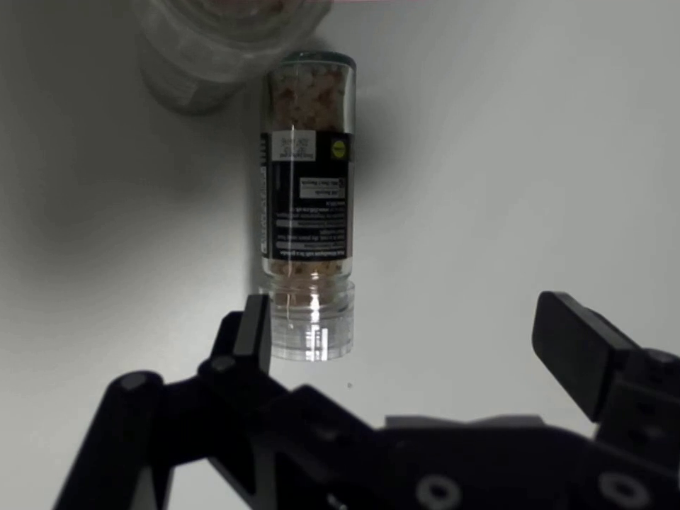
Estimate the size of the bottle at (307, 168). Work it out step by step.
Physical size: about 13.1 cm
Edges: (306, 360), (308, 52)
Size in the image = sqrt((308 - 306)^2 + (360 - 52)^2) = 308 px
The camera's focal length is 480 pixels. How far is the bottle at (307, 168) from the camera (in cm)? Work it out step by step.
Depth = focal length * physical size / size in the image = 480 * 13.1 / 308 = 20.4 cm
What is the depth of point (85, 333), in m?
0.22
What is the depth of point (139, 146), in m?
0.22
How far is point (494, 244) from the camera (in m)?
0.29
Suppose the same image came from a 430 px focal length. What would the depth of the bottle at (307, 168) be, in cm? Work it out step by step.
Depth = focal length * physical size / size in the image = 430 * 13.1 / 308 = 18.3 cm
